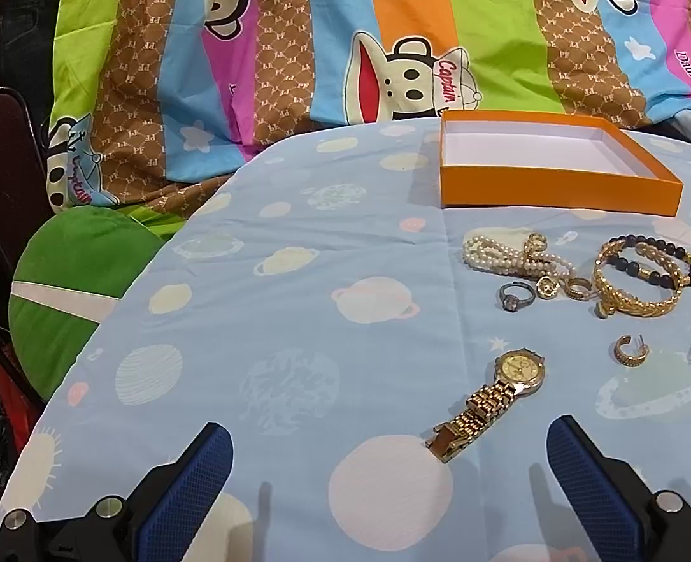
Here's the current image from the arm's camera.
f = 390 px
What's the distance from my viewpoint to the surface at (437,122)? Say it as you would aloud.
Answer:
Forty-nine centimetres
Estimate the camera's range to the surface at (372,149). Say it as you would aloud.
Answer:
Forty-three centimetres
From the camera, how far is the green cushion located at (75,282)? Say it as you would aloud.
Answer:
Forty-three centimetres
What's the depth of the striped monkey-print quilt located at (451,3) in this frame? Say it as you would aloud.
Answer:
Fifty-two centimetres
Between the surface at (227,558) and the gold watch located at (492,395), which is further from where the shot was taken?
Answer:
The gold watch located at (492,395)
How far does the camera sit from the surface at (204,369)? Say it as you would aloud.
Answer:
Twenty centimetres
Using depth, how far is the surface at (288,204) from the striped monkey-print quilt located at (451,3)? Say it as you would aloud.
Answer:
Forty-nine centimetres
